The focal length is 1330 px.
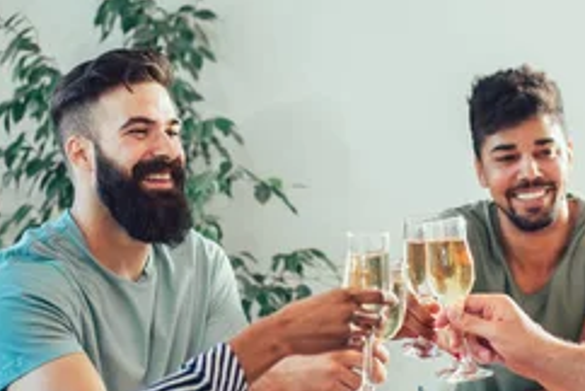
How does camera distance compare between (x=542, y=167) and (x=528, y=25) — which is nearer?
(x=542, y=167)

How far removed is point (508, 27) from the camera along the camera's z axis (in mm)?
4184

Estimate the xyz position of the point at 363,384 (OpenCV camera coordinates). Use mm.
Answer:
(110, 291, 2041)

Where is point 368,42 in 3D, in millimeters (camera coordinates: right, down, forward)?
(248, -499, 4304)

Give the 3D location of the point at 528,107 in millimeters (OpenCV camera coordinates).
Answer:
(537, -201, 2997)

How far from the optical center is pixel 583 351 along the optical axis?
2039mm

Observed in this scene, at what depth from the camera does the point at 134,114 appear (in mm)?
2826

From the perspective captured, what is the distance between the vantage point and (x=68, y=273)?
2606mm

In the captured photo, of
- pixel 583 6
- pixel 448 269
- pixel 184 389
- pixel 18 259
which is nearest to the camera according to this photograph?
pixel 184 389

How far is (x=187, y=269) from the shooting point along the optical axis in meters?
2.87

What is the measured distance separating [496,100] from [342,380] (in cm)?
113

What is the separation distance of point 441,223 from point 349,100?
7.44 feet

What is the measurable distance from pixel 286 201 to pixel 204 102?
615 millimetres

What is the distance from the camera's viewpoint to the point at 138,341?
2.71 meters

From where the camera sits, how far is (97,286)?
8.73 ft

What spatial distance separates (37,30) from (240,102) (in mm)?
767

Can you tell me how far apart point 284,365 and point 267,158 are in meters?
2.24

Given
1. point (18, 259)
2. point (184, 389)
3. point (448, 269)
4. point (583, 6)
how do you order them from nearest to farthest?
point (184, 389), point (448, 269), point (18, 259), point (583, 6)

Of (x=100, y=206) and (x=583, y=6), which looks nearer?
(x=100, y=206)

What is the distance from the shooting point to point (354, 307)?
5.95 ft

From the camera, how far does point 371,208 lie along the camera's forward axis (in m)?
4.34

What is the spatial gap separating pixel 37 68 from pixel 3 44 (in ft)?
1.96

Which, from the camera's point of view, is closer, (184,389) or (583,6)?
(184,389)
